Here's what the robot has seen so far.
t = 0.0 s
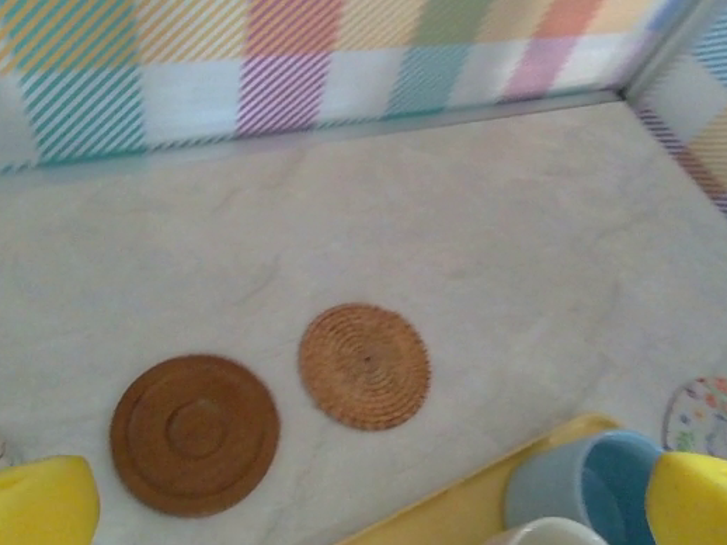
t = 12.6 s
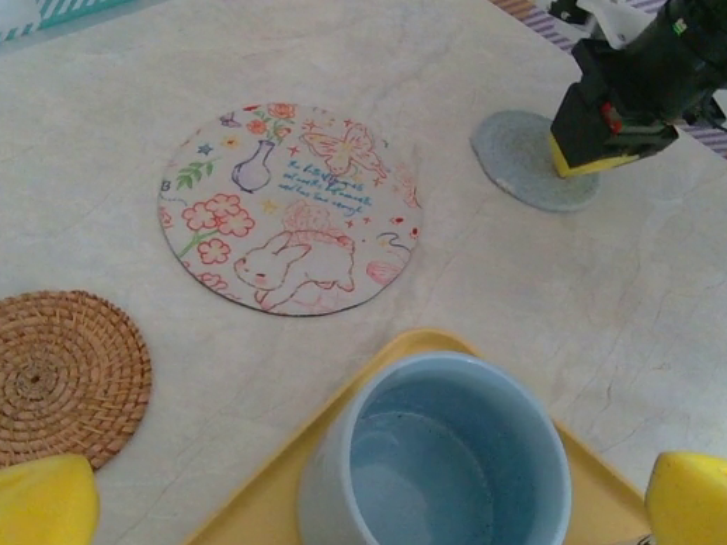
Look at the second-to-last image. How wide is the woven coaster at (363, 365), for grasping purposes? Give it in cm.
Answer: I'd estimate 10.6 centimetres.
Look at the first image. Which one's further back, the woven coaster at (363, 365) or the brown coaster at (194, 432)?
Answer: My answer is the woven coaster.
